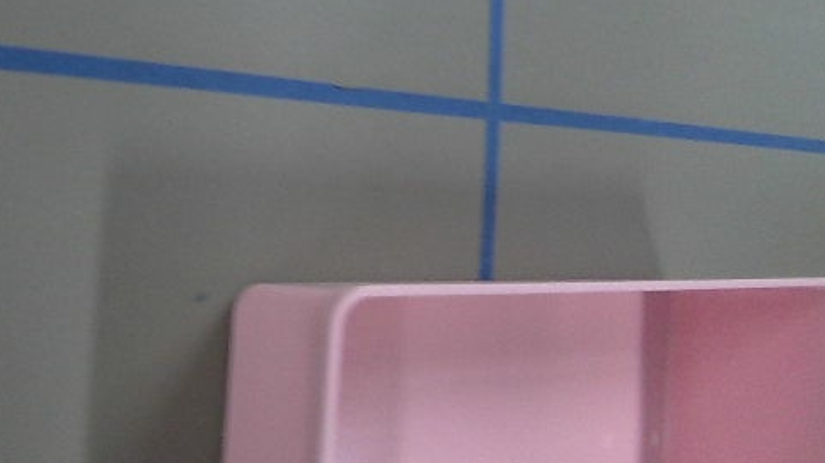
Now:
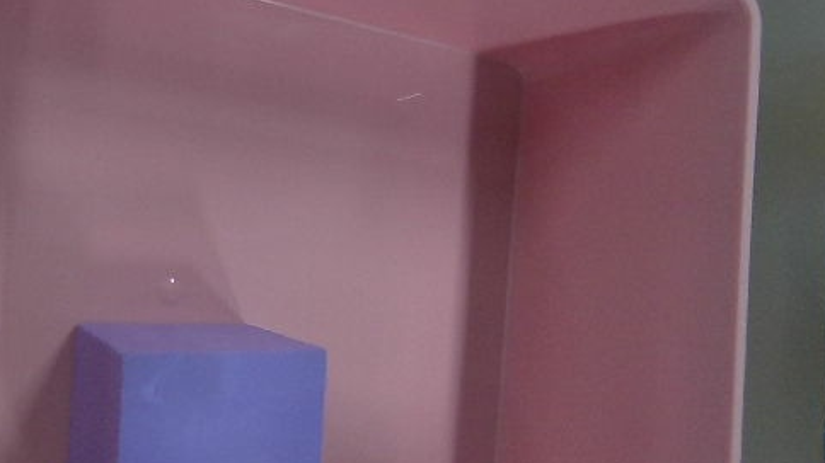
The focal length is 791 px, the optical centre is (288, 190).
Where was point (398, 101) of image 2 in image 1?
[605, 331]
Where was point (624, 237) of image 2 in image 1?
[765, 422]
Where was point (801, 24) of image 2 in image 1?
out of view
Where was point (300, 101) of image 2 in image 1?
[552, 348]
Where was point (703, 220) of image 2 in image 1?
[822, 424]
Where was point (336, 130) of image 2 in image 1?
[573, 361]
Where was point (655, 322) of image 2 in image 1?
out of view
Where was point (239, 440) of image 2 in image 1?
out of view
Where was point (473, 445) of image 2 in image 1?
out of view
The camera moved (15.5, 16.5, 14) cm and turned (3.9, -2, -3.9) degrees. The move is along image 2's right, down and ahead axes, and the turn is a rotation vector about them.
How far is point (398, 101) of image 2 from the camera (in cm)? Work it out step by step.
Match in image 1: (605, 331)
Lens distortion: small
Without the rotation = (605, 331) rotated by (-3.9, 2, 3.9) degrees = (630, 413)
Disparity in y = 413 - 101 = 312 px
Pixels from centre = 413 - 190 = 223 px
Depth = (focal length * move down - pixels from centre * move ahead) / disparity = (791 * 16.5 - 223 * 14) / 312 = (13051.5 - 3122) / 312 = 9929.5 / 312 = 31.8 cm
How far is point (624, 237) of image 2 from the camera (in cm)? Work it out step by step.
Match in image 1: (765, 422)
Lens distortion: small
Without the rotation = (765, 422) rotated by (-3.9, 2, 3.9) degrees = (796, 522)
Disparity in y = 522 - 237 = 285 px
Pixels from centre = 522 - 190 = 332 px
Depth = (focal length * move down - pixels from centre * move ahead) / disparity = (791 * 16.5 - 332 * 14) / 285 = (13051.5 - 4648) / 285 = 8403.5 / 285 = 29.5 cm
